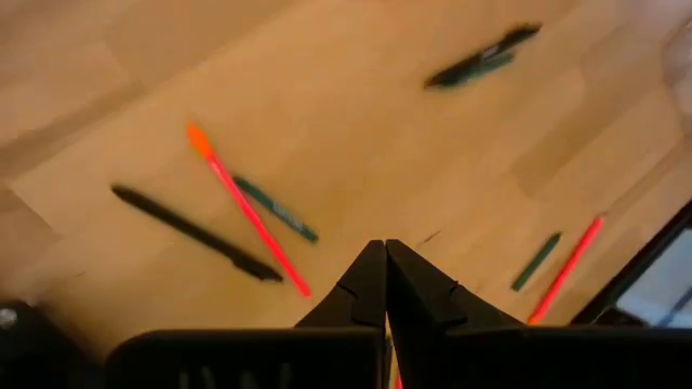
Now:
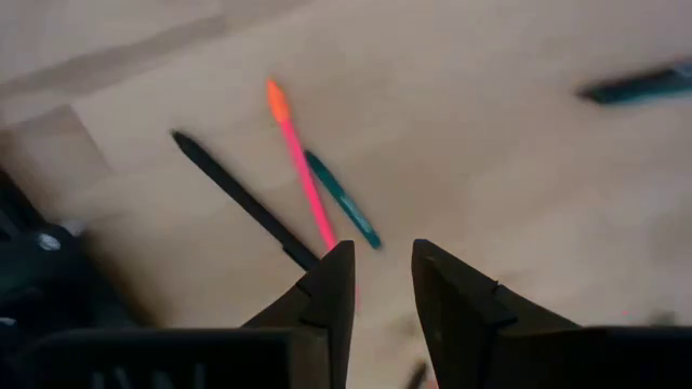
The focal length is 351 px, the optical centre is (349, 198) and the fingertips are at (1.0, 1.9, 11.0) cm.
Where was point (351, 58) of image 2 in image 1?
[253, 94]
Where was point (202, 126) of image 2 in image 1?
[136, 176]
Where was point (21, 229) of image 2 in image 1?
out of view
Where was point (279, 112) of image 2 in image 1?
[203, 149]
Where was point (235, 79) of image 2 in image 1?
[158, 130]
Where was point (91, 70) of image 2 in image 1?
[21, 153]
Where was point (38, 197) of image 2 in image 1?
out of view
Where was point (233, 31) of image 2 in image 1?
[149, 92]
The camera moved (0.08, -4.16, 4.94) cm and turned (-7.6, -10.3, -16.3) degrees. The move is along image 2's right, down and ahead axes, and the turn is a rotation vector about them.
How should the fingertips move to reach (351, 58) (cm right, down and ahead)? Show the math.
Same point in image 1: (253, 94)
Lens distortion: small
With the camera's turn undone = (253, 94) rotated by (7.6, 10.3, 16.3) degrees = (355, 30)
Parallax in y = 30 - 58 = -28 px
Pixels from centre = 30 - 198 = -168 px
Depth = (focal length * move down - pixels from centre * move ahead) / parallax = (351 * (-4.16) - (-168) * 4.94) / (-28) = (-1460.16 - (-829.92)) / (-28) = -630.24 / (-28) = 22.5 cm
Right of the camera = (x - centre x) * depth / focal length = (351 - 349) * 22.5 / 351 = 0.1 cm
Down from the camera = (y - centre y) * depth / focal length = (58 - 198) * 22.5 / 351 = -9.0 cm
Offset = (right, down, depth) - fingertips = (0.1, -9.0, 22.5) - (1.0, 1.9, 11.0) = (-0.9, -10.9, 11.5) cm
Between the fingers? no
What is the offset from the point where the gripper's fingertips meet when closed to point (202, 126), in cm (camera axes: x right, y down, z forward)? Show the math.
Same point in image 1: (136, 176)
Lens distortion: small
With the camera's turn undone = (136, 176) rotated by (7.6, 10.3, 16.3) degrees = (229, 85)
Parallax in y = 85 - 126 = -41 px
Pixels from centre = 85 - 198 = -113 px
Depth = (focal length * move down - pixels from centre * move ahead) / parallax = (351 * (-4.16) - (-113) * 4.94) / (-41) = (-1460.16 - (-558.22)) / (-41) = -901.94 / (-41) = 22.0 cm
Right of the camera = (x - centre x) * depth / focal length = (202 - 349) * 22.0 / 351 = -9.2 cm
Down from the camera = (y - centre y) * depth / focal length = (126 - 198) * 22.0 / 351 = -4.5 cm
Offset = (right, down, depth) - fingertips = (-9.2, -4.5, 22.0) - (1.0, 1.9, 11.0) = (-10.2, -6.4, 11.0) cm
Between the fingers? no
